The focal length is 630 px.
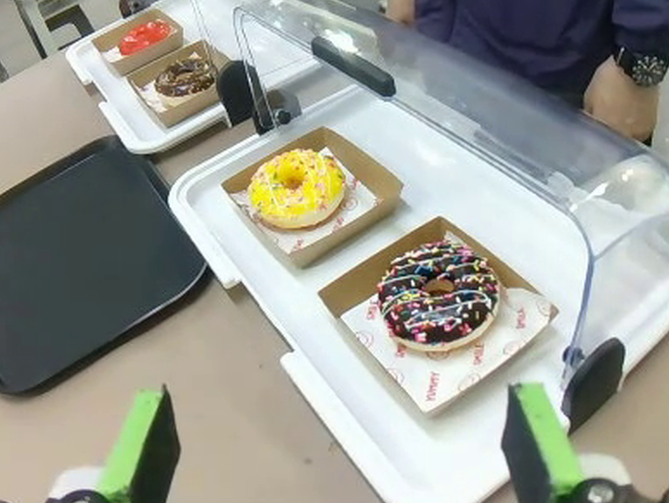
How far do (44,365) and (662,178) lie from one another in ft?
1.757

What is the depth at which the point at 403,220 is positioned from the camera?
1.879 ft

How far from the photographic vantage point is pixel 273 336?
51.9 cm

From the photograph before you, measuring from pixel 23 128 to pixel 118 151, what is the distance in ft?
0.797

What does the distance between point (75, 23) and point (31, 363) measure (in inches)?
83.58

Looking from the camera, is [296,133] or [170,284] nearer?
[170,284]

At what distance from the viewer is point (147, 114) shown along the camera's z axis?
79.3cm

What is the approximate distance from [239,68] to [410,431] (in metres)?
0.459

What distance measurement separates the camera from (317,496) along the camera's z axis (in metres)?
0.415

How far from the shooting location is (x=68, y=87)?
93.9 centimetres

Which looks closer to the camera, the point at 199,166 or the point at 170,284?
the point at 170,284

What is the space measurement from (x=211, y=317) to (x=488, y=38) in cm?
49.1

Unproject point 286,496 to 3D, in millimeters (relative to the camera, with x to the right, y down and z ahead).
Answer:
(-33, 174, 418)

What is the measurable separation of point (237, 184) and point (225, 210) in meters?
0.036

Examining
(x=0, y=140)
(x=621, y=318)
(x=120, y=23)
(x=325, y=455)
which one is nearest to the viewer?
(x=621, y=318)

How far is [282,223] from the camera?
0.570 metres

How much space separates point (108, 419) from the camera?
0.490 meters

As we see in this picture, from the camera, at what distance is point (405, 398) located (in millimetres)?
445

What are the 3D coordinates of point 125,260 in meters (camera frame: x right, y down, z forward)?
(-0.216, 0.011, 0.622)

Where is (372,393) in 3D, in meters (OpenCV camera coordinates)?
(0.028, 0.104, 0.451)

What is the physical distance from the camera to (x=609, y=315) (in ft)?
1.188

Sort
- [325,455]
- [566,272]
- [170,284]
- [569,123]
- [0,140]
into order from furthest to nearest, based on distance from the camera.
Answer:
[0,140] → [170,284] → [566,272] → [325,455] → [569,123]

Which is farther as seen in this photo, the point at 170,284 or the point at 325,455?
the point at 170,284
